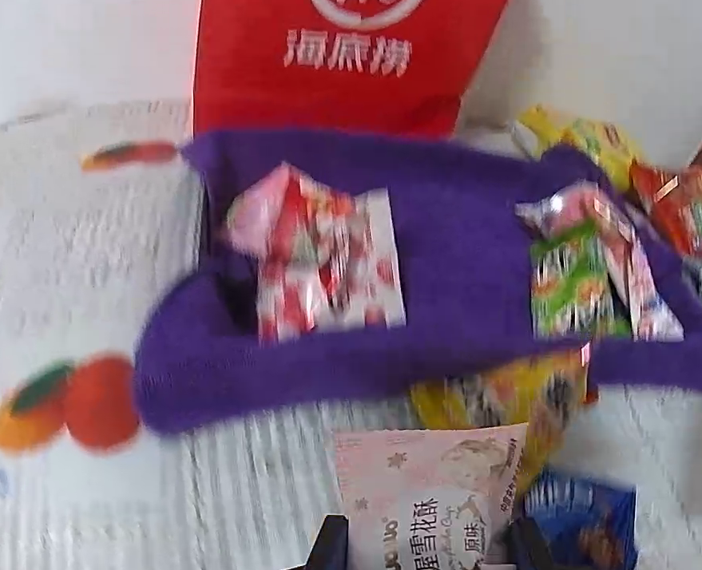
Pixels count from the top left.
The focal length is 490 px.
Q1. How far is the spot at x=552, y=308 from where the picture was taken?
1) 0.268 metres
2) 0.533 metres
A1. 1

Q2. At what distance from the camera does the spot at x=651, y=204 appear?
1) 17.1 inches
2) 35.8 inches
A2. 1

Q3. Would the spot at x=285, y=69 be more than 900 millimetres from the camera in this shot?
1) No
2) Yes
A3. 1

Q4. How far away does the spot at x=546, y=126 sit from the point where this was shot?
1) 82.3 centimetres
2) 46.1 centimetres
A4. 2

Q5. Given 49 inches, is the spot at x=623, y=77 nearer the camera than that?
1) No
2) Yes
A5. 2

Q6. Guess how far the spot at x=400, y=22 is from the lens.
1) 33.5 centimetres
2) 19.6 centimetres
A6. 1

